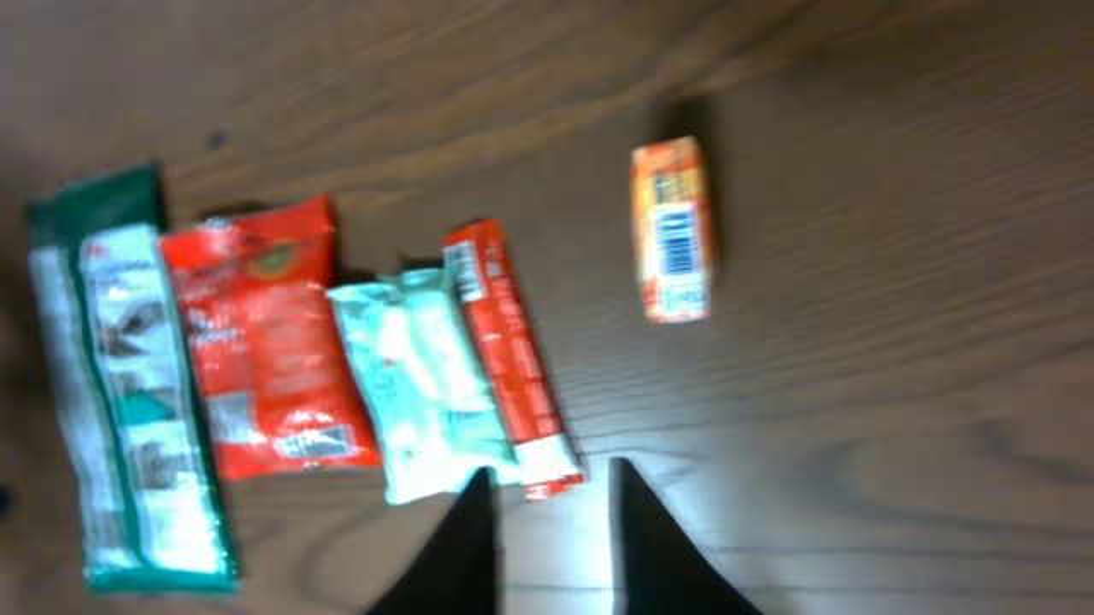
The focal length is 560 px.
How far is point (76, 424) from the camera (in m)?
0.41
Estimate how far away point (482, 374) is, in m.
0.30
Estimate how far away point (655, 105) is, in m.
0.27
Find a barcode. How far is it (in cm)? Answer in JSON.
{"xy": [462, 257], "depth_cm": 30.6}
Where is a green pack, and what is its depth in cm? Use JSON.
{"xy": [158, 545], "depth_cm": 39.0}
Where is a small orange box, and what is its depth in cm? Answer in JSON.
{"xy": [670, 197], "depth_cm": 22.6}
